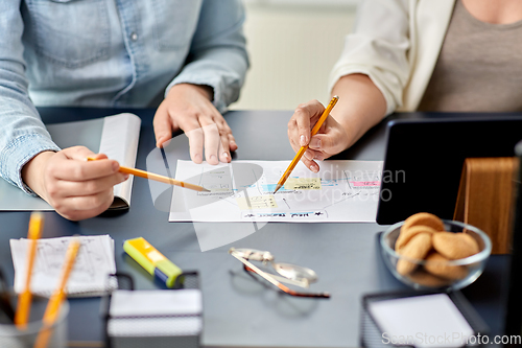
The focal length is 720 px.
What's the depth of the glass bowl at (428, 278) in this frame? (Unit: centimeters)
It's about 81.5 centimeters away.
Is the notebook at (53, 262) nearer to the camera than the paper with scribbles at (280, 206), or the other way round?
The nearer one is the notebook.
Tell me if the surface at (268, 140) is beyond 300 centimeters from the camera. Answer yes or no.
no
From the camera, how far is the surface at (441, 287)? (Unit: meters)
The depth is 0.824 meters.
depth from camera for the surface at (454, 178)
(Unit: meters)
It's roughly 0.906 meters from the lens.
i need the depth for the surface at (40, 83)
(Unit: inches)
It's about 52.8 inches away.
